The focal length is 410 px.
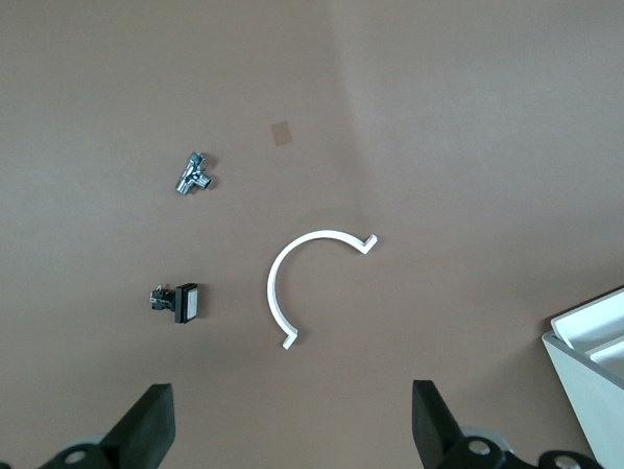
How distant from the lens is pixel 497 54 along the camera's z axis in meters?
0.537

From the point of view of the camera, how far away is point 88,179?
574 mm

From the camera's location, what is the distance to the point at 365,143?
556 mm

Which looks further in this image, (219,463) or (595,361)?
(219,463)

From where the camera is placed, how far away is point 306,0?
53.7 cm

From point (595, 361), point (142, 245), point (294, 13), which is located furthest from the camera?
point (142, 245)

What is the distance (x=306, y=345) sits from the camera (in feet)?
1.921

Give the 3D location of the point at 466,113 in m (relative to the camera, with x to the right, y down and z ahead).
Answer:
(0.212, -0.165, 0.547)

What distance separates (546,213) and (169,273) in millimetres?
539

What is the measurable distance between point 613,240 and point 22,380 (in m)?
0.885

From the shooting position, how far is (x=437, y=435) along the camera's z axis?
0.372 feet

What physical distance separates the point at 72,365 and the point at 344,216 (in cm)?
46.1

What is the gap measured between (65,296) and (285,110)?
418 mm

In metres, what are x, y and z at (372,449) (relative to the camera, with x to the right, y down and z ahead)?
(0.090, 0.322, 0.598)

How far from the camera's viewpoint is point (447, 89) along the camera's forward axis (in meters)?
0.544

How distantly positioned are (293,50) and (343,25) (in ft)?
0.244

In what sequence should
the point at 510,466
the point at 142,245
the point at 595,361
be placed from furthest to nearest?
the point at 142,245 > the point at 595,361 > the point at 510,466

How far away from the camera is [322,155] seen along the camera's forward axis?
1.835 feet

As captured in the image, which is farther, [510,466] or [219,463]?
[219,463]

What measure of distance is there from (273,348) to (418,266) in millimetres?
239

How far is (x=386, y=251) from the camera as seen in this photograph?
569 millimetres

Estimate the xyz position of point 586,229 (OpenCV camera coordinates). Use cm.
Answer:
(38.6, -0.7, 55.5)

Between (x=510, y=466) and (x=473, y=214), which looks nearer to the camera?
(x=510, y=466)
